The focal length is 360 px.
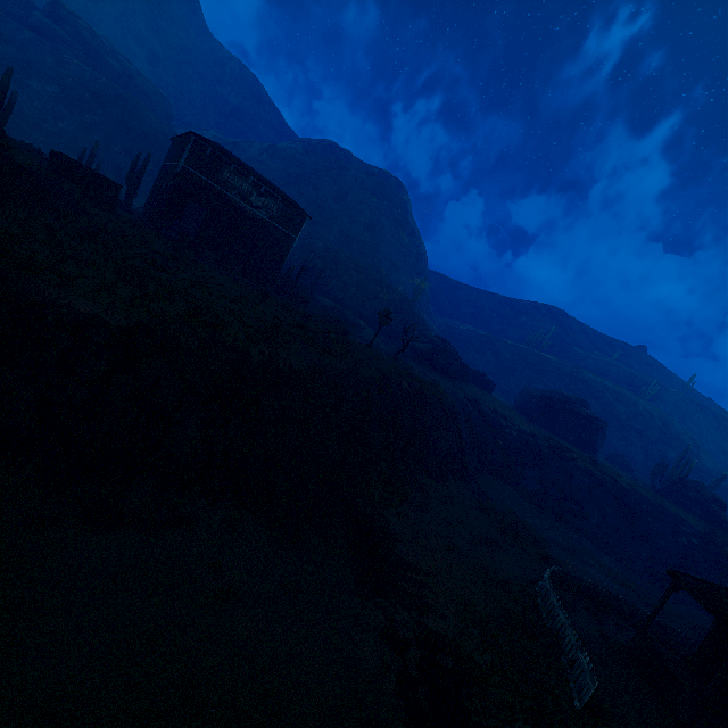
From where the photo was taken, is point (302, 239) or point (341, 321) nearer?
point (341, 321)

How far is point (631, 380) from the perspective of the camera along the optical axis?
77.1 m

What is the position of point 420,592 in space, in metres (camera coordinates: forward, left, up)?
(12.91, -2.00, -8.09)

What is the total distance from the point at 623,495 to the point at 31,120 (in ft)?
230

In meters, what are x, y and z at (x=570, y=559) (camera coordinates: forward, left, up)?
(22.44, -12.73, -12.03)

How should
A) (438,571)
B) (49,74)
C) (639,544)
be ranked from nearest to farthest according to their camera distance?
(438,571), (639,544), (49,74)

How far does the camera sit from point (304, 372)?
18.5m

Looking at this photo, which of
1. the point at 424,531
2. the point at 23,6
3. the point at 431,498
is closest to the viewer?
the point at 424,531

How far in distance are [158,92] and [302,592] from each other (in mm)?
77659

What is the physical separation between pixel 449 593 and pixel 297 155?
72.7 metres

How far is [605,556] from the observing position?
26734 millimetres

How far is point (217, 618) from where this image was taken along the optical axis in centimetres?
977

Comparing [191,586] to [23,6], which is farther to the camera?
[23,6]

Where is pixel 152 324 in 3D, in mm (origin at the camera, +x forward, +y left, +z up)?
(14336, 8310, 1546)

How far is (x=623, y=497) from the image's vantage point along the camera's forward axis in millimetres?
31062

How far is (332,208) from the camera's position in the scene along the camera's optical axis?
60812mm

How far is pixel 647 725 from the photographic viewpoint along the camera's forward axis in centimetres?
1109

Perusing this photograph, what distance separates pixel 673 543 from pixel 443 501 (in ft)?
72.7

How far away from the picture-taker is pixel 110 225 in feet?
61.9

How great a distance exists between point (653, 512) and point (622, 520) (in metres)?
3.41

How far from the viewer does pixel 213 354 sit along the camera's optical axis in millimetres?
15344

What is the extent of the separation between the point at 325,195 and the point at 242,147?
72.6 ft
